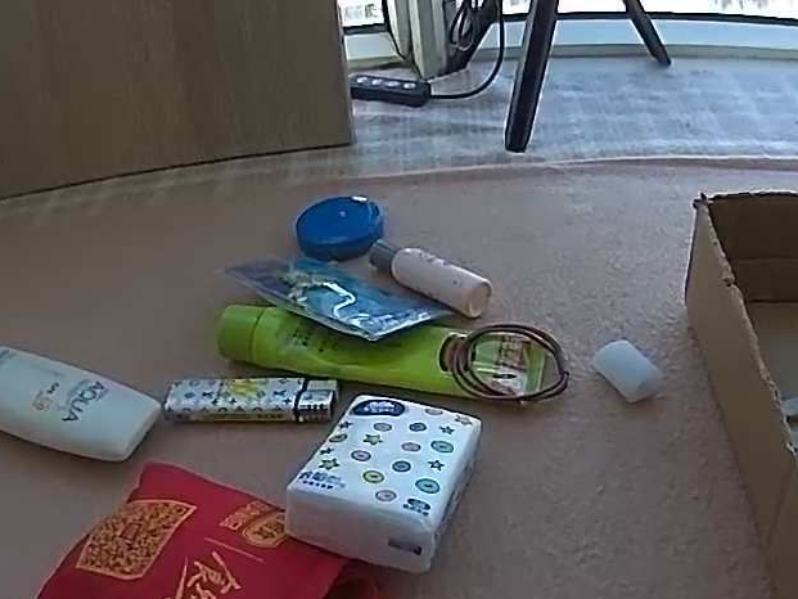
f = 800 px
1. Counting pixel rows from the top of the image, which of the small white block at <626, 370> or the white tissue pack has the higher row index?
the white tissue pack
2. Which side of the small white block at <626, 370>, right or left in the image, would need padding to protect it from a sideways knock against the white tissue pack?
left
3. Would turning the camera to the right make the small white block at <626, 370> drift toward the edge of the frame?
no
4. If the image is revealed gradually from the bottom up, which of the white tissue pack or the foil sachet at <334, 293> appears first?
the white tissue pack
